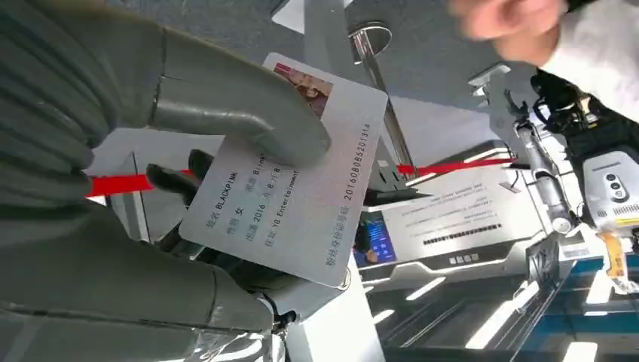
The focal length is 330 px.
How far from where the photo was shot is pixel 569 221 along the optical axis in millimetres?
1554

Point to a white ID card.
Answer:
(301, 189)

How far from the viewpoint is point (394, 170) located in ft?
4.387

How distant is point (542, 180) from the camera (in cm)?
165.8
